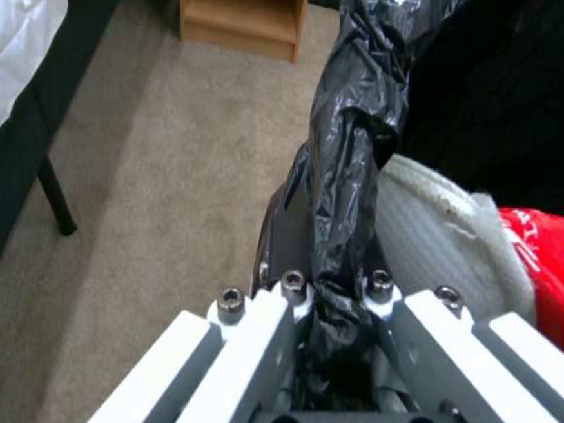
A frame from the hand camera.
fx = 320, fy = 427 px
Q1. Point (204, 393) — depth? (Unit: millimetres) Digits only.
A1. 65

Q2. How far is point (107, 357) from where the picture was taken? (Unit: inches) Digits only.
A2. 21.1

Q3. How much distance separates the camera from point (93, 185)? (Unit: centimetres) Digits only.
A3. 68.5

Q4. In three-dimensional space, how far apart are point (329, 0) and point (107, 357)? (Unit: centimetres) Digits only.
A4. 127.2

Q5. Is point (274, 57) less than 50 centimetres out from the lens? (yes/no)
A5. No

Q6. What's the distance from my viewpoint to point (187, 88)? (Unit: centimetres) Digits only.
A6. 90.7

